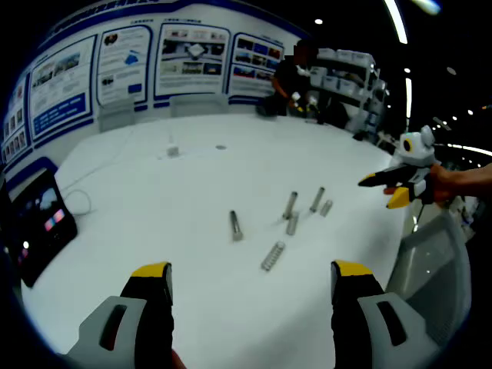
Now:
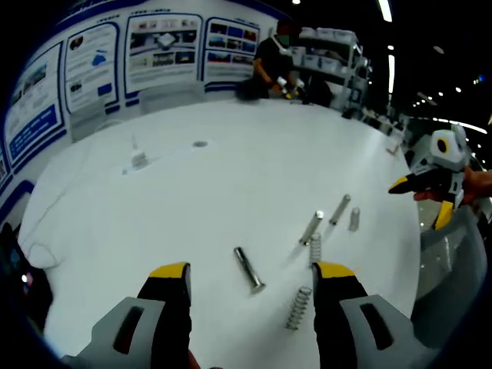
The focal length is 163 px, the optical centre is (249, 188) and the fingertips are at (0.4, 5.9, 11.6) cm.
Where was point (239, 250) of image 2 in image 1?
[233, 212]
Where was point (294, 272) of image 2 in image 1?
[273, 233]
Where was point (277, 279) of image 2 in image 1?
[259, 235]
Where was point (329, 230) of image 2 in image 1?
[308, 214]
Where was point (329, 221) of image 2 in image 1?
[309, 208]
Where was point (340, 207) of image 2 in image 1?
[317, 197]
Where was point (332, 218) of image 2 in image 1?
[312, 207]
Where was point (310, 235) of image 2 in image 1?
[290, 211]
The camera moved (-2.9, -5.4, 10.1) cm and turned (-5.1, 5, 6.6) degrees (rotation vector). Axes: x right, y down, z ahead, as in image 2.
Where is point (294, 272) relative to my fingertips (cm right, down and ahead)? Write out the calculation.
Same point in image 1: (273, 233)
Lens distortion: too large to triangulate
Estimated depth ≈ 17.6 cm
Right of the camera ≈ 5.5 cm
Down from the camera ≈ 10.3 cm
From the fingertips = (right, down, depth) − fingertips = (5.5, 10.3, 17.6) − (0.4, 5.9, 11.6) = (5.1, 4.4, 6.0) cm
Between the fingers? no
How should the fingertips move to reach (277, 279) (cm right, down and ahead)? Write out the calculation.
Same point in image 1: (259, 235)
Lens distortion: too large to triangulate
Estimated depth ≈ 16.8 cm
Right of the camera ≈ 3.4 cm
Down from the camera ≈ 10.6 cm
From the fingertips = (right, down, depth) − fingertips = (3.4, 10.6, 16.8) − (0.4, 5.9, 11.6) = (3.0, 4.7, 5.2) cm
Between the fingers? no
